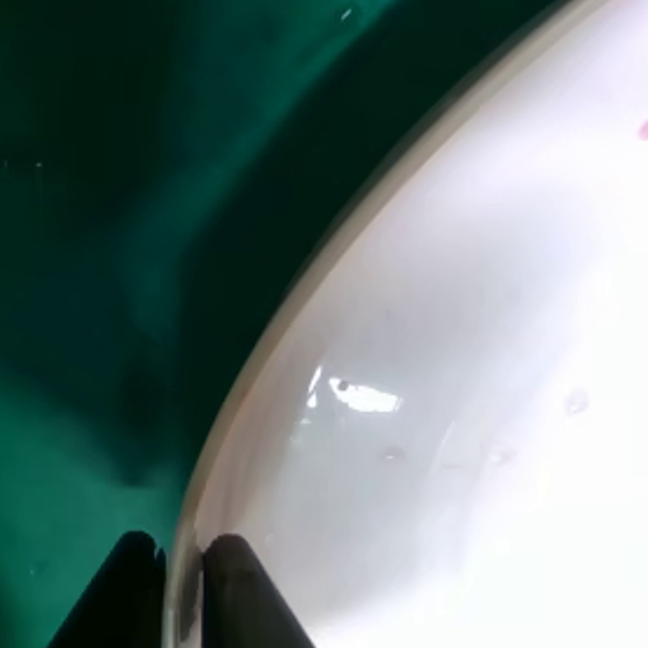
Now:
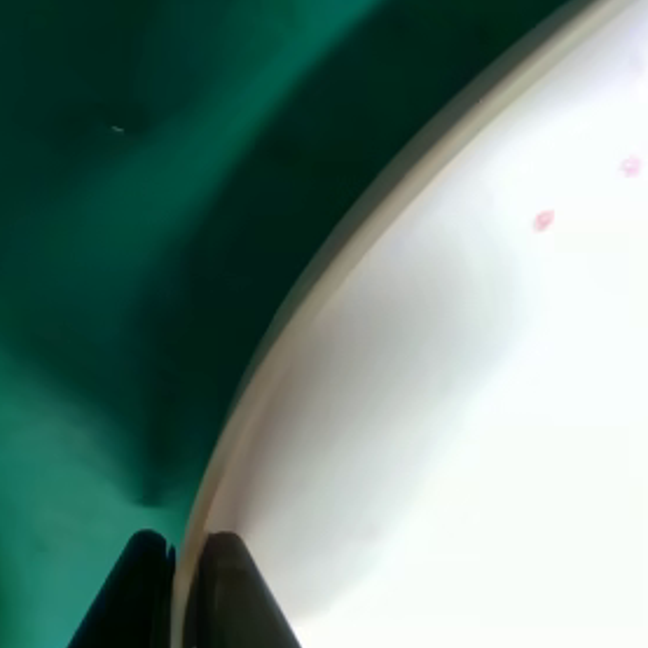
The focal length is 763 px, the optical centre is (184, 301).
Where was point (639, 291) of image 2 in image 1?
[578, 252]
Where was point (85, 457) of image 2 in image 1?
[66, 473]
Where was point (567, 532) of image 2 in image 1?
[556, 501]
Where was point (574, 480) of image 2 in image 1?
[552, 449]
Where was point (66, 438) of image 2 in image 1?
[45, 457]
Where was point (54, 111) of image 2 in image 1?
out of view
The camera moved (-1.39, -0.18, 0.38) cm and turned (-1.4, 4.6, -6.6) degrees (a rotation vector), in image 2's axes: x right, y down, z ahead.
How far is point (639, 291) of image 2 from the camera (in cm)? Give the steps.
Match in image 1: (578, 252)
Lens distortion: small
Corrected for the turn = (578, 252) rotated by (1.4, -4.6, 6.6) degrees = (508, 276)
Parallax in x = 508 - 639 = -131 px
Pixels from centre = 508 - 184 = 324 px
Depth = (focal length · move right - pixels from centre · move ahead) / parallax = (763 · (-1.39) - 324 · 0.38) / (-131) = (-1060.57 - 123.12) / (-131) = -1183.69 / (-131) = 9.0 cm
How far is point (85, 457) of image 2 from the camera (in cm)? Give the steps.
Match in image 1: (66, 473)
Lens distortion: small
Corrected for the turn = (66, 473) rotated by (1.4, -4.6, 6.6) degrees = (-15, 438)
Parallax in x = -15 - 85 = -100 px
Pixels from centre = -15 - 184 = -199 px
Depth = (focal length · move right - pixels from centre · move ahead) / parallax = (763 · (-1.39) - (-199) · 0.38) / (-100) = (-1060.57 - (-75.62)) / (-100) = -984.95 / (-100) = 9.8 cm
